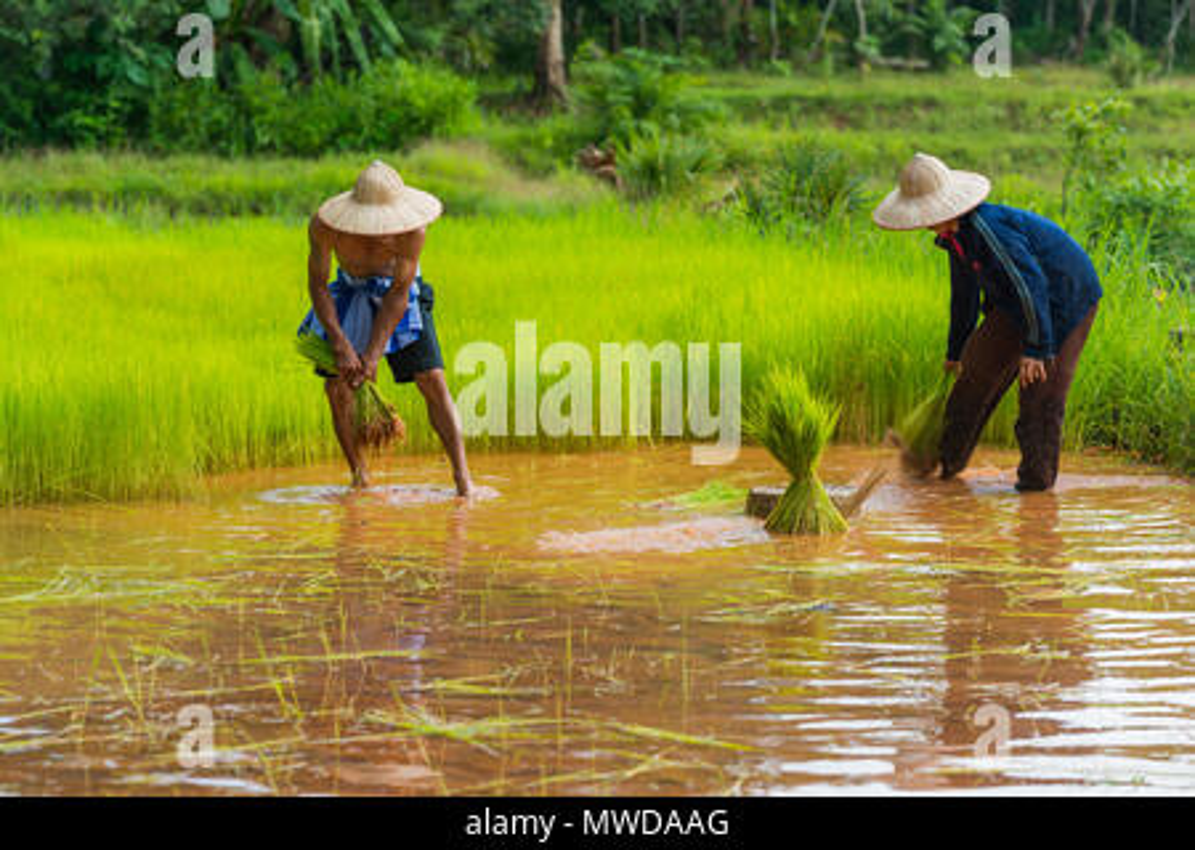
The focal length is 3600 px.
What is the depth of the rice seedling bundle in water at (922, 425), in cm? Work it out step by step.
Edges: (945, 374), (925, 477)
Actual span ≈ 38.4 cm
Apparent span = sqrt((945 - 925)^2 + (477 - 374)^2) = 105 px
Depth = focal length * actual span / apparent span = 3600 * 38.4 / 105 = 1316.6 cm
